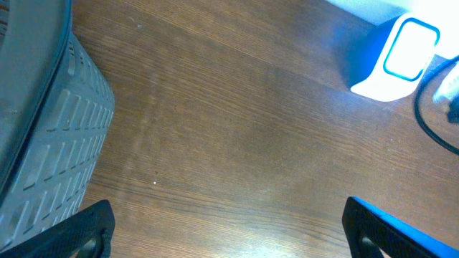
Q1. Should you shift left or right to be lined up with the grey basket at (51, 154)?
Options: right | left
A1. left

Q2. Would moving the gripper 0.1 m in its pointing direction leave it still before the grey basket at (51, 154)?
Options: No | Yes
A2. No

